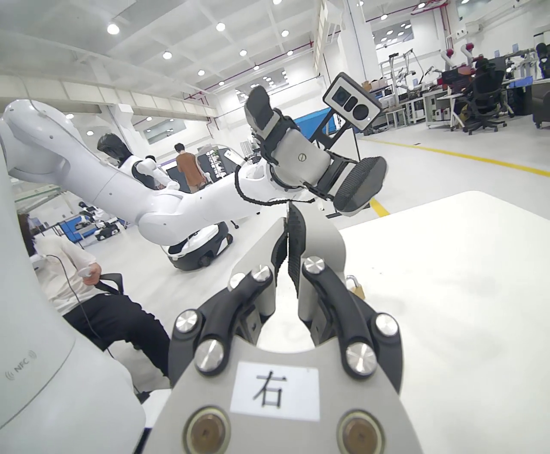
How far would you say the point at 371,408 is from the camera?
1.85 inches

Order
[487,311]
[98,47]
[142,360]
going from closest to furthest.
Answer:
[487,311] < [142,360] < [98,47]

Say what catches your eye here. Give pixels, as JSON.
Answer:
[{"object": "small brass padlock", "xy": [355, 289]}]

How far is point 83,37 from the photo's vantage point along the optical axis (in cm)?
291.3

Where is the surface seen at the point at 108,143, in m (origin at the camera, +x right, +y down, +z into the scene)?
(-1.336, -0.590, 1.529)

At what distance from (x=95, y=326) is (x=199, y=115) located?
6844mm

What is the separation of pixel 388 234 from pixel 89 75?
608.0 cm

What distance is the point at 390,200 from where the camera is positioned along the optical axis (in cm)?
229.6

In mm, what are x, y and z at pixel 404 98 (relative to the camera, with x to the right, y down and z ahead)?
(3493, -3299, 5437)

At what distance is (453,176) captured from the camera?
2.261 meters

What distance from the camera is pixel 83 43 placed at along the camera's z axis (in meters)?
3.020

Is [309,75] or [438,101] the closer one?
[438,101]

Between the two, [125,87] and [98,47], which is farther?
[125,87]

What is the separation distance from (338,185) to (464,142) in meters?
4.376

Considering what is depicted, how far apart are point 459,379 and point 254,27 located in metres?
6.514

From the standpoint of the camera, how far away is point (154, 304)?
2010mm

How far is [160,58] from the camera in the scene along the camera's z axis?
14.327 ft

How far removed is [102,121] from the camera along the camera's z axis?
4760 mm
